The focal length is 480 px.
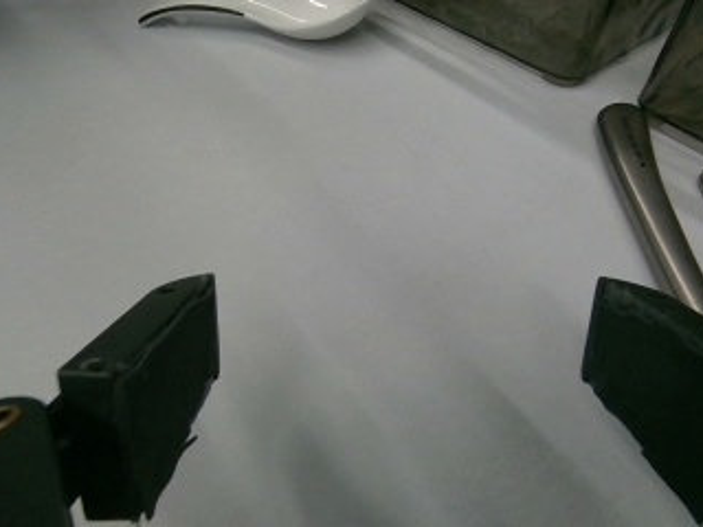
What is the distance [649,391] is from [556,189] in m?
0.098

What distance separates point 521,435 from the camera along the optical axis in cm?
11.3

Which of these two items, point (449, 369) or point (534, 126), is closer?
point (449, 369)

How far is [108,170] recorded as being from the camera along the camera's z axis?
0.183 metres

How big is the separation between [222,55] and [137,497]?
0.711 feet

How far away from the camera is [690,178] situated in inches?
6.34

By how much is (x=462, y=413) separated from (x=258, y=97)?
0.510 feet

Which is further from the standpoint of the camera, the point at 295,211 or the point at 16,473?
the point at 295,211

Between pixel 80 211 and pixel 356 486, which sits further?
pixel 80 211

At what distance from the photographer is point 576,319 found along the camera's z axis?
13.1 cm

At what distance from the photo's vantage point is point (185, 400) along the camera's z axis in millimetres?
70

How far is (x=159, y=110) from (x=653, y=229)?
0.193m

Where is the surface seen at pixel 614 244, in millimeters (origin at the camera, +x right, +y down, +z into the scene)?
(81, -6, 146)

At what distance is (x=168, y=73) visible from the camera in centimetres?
22.3

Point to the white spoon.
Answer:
[273, 12]

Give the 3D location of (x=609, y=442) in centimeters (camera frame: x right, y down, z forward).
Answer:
(6.0, 4.2, 11.1)

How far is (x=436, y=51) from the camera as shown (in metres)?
0.219

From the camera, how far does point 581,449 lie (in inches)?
4.34
